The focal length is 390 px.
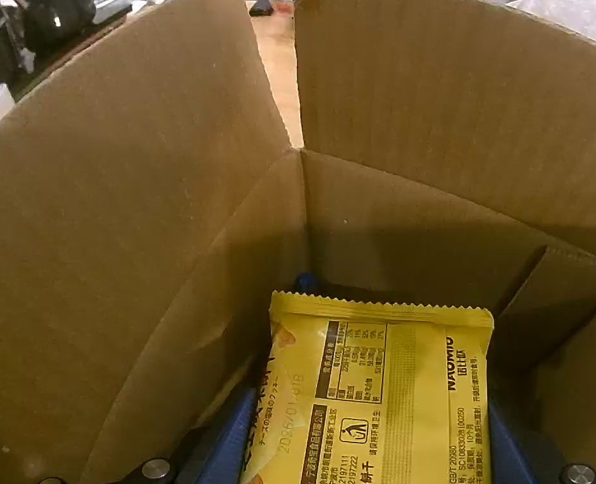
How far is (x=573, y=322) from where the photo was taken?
131 millimetres

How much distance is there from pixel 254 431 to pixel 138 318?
0.045 m

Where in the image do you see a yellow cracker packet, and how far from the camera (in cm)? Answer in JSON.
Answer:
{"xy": [371, 445], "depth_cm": 9.5}

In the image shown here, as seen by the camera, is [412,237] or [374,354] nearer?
[374,354]

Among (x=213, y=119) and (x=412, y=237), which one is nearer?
(x=213, y=119)

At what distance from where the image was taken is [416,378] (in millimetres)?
107

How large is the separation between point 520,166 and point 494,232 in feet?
0.103

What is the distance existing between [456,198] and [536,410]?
0.110 m

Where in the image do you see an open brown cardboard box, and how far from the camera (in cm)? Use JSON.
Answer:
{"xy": [428, 113], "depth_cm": 10.5}

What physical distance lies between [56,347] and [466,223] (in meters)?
0.130

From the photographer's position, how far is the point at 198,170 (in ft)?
0.357

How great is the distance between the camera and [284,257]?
6.70 inches

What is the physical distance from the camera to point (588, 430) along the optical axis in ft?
0.319

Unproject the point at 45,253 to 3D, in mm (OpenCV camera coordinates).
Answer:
(-54, 1, 71)

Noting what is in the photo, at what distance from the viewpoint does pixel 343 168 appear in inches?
5.50

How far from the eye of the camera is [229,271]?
0.446ft

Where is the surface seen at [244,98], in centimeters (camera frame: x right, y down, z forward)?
(-1.7, -4.5, 11.6)

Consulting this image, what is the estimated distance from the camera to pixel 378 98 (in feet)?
0.359

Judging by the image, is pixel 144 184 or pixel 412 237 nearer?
pixel 144 184
